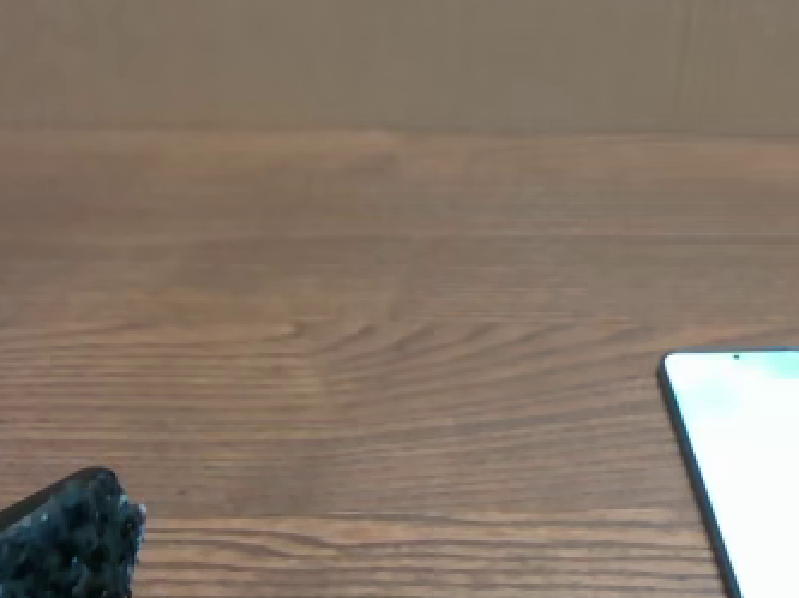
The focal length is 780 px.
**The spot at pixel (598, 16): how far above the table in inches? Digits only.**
3.6

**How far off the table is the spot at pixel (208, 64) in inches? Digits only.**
2.0

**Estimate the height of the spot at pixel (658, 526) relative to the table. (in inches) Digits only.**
0.0

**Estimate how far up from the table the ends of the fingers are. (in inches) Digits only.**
6.6

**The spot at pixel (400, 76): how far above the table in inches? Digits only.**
1.7

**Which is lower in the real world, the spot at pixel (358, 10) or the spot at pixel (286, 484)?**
spot at pixel (286, 484)

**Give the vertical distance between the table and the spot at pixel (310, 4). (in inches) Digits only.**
3.8

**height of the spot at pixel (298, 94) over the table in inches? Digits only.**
1.1

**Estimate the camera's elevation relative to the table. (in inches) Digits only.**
9.7

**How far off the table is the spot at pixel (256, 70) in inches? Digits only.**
1.8

